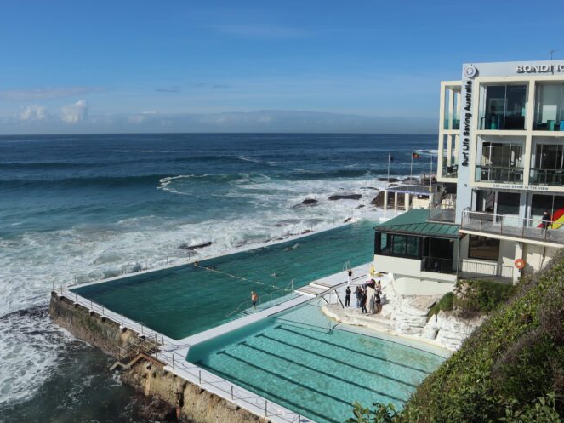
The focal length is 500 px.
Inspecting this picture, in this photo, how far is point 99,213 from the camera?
48611mm

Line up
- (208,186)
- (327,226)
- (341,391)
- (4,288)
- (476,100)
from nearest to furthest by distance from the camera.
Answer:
1. (341,391)
2. (476,100)
3. (4,288)
4. (327,226)
5. (208,186)

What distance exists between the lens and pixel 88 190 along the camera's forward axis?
6344 cm

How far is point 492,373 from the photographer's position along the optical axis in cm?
846

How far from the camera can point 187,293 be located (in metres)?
24.8

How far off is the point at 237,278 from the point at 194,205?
2768 cm

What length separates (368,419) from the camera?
7.07 metres

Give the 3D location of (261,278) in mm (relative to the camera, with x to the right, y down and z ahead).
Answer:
(-1110, 3639, 26829)

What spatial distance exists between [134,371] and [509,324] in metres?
13.2

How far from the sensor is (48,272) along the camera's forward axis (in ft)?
98.5

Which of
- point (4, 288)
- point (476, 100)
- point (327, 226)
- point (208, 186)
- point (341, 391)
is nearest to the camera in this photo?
point (341, 391)

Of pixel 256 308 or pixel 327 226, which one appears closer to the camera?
pixel 256 308

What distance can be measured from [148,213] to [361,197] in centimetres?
2435

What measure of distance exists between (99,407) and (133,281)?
10.5m

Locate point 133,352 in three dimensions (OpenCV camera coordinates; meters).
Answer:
(-5.58, 5.32, 18.64)

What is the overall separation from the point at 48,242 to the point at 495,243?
102 feet

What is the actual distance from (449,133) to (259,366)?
12278mm

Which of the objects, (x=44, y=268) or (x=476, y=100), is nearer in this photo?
(x=476, y=100)

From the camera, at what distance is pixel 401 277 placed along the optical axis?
2068 centimetres

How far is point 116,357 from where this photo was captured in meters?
19.9

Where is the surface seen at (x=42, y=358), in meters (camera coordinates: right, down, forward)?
(-9.72, 5.96, 19.98)

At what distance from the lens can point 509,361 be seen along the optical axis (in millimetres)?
8346

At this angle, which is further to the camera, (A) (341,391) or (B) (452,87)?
(B) (452,87)
